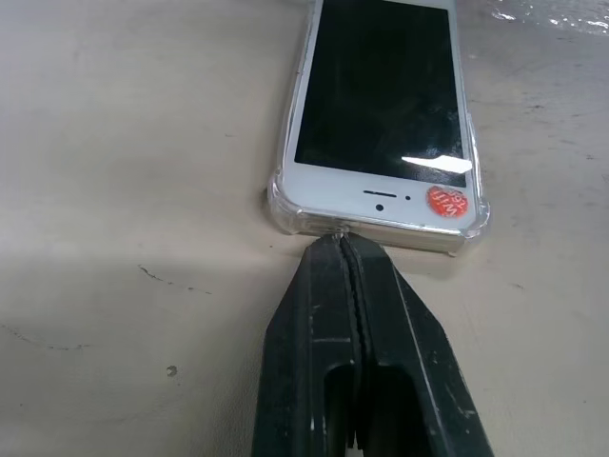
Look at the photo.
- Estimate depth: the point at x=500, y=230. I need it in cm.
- I'd say 11.3 centimetres.
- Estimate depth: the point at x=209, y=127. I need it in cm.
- I'd say 12.4 centimetres.
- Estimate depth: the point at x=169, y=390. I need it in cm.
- I'd say 8.6 centimetres.
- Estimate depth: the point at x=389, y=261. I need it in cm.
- I'd say 7.8 centimetres.
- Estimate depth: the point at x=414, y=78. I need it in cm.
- I'd say 12.9 centimetres.
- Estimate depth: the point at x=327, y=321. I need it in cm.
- I'd say 6.3 centimetres.
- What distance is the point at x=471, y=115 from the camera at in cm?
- I'd estimate 13.5 centimetres.
